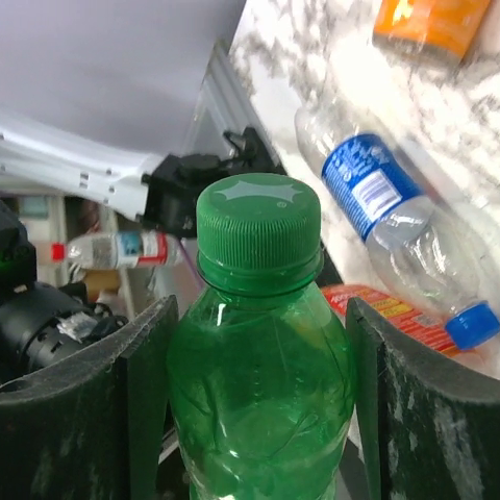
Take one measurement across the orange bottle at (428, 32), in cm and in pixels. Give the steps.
Real size ≈ 6.3 cm
Opposite edges: (374, 32), (475, 32)
Apparent size = 475 - 374 = 101 px
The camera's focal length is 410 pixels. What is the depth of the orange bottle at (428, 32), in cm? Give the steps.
Distance = focal length * real size / apparent size = 410 * 6.3 / 101 = 25.6 cm
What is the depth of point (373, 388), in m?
0.103
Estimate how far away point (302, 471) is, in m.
0.124
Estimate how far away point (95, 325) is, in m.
0.234
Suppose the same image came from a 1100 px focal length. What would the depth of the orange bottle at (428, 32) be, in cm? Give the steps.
Distance = focal length * real size / apparent size = 1100 * 6.3 / 101 = 68.6 cm
